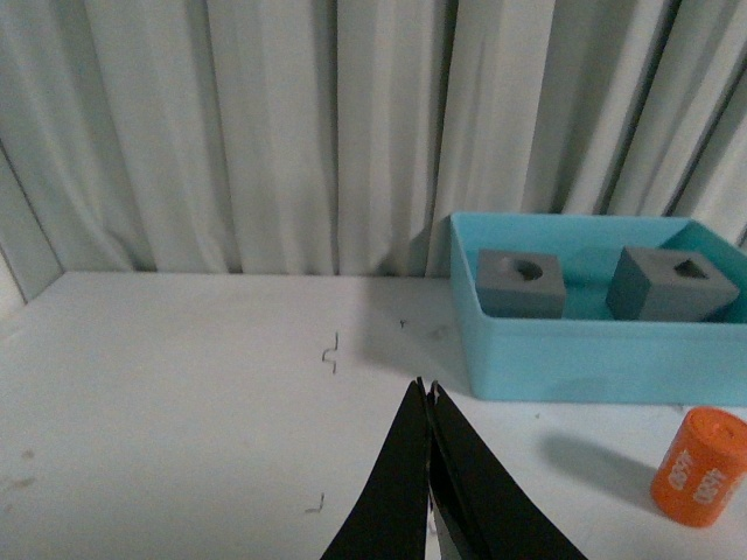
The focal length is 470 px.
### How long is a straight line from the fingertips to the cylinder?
approximately 33.1 centimetres

